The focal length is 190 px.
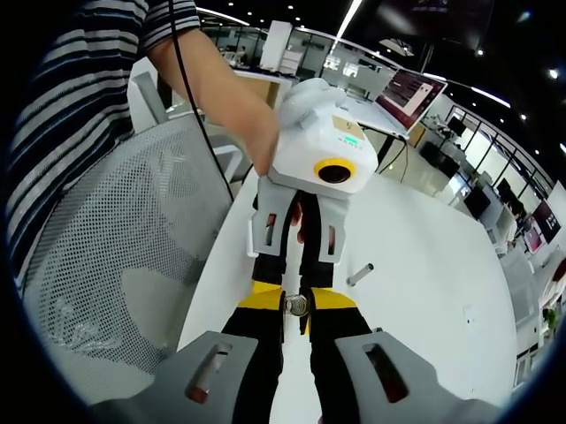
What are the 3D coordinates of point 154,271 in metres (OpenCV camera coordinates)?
(-0.166, 0.077, 0.174)

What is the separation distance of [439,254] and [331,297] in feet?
1.54

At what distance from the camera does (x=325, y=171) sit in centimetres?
12.2

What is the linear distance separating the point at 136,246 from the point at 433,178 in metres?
4.43

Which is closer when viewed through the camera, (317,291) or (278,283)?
(317,291)

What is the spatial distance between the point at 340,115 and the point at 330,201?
0.08 m

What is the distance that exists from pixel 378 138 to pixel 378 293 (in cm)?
367.0

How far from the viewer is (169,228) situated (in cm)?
20.2

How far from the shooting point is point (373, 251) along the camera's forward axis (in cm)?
33.0

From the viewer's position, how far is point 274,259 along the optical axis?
14.0cm

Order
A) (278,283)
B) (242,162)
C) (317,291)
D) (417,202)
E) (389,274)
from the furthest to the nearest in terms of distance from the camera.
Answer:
(242,162), (417,202), (389,274), (278,283), (317,291)

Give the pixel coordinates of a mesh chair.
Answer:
[116,266]

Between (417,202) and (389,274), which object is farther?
(417,202)

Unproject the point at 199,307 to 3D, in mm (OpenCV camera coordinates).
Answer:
(-115, 126, 192)

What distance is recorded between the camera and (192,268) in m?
0.24

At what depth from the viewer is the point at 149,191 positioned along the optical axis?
0.17 meters

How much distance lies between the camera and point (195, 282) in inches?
9.55

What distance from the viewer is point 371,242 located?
0.35m
